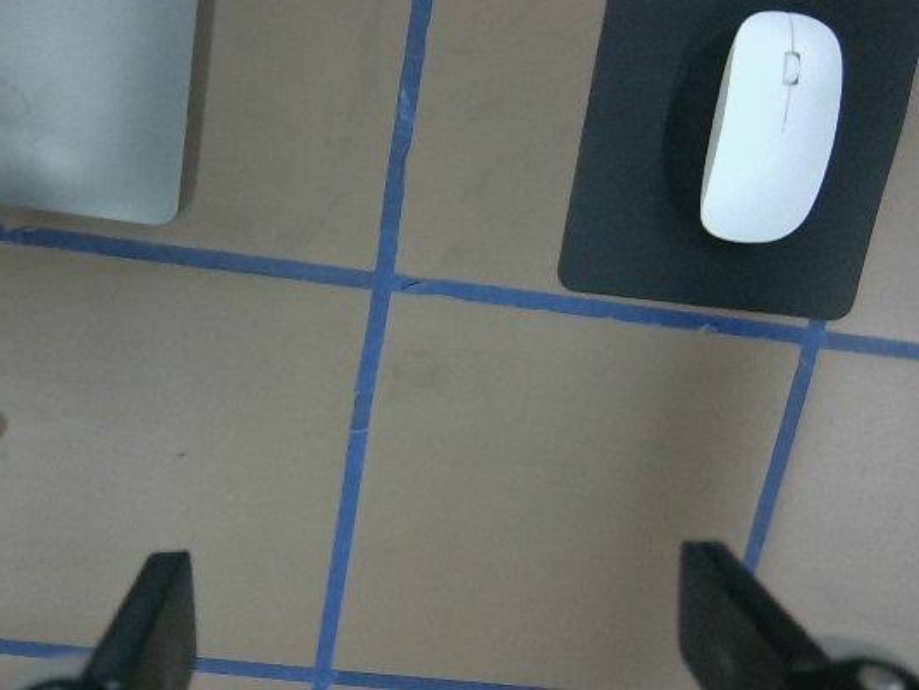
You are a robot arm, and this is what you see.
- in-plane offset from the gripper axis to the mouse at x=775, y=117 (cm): 18.1 right, 11.4 up
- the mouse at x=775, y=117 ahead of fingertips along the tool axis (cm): 23.3
